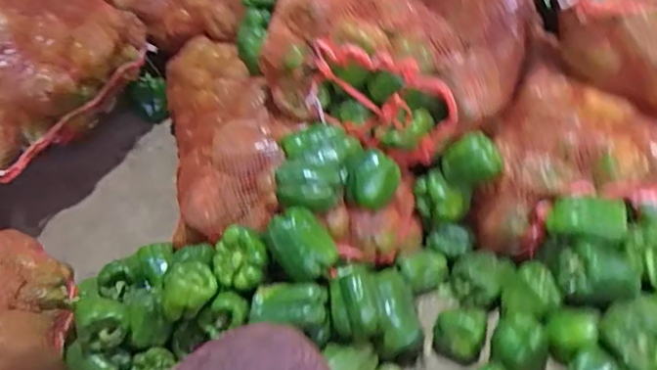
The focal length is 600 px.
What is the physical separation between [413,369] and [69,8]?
3.378 feet

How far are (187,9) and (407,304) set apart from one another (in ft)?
2.96

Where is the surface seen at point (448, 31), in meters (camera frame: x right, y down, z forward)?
(0.187, -0.239, 0.929)

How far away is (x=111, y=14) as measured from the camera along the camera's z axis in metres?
1.35

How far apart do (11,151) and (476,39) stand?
0.85 meters

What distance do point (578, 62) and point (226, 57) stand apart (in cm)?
74.5

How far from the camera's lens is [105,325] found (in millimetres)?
806

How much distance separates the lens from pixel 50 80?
118.5 centimetres

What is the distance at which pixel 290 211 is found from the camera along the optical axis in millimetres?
866

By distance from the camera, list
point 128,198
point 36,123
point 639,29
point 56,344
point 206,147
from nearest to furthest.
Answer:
point 56,344, point 639,29, point 206,147, point 36,123, point 128,198

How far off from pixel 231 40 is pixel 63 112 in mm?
429

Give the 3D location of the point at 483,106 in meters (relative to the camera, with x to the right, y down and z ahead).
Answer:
(0.247, -0.126, 0.951)

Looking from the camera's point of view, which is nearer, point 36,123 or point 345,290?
point 345,290

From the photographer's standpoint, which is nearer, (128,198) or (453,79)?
(453,79)

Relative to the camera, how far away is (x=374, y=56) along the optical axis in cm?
89.8

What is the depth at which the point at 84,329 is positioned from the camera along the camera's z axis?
0.81 m

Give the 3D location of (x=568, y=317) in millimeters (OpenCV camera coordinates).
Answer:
(352, 195, 875)

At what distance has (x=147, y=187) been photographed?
1.39 metres

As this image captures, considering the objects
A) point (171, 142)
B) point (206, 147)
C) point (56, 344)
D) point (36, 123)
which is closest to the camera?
point (56, 344)

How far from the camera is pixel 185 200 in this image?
106.1cm

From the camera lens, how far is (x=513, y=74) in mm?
1010

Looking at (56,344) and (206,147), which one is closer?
(56,344)

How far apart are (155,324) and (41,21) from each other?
28.56 inches
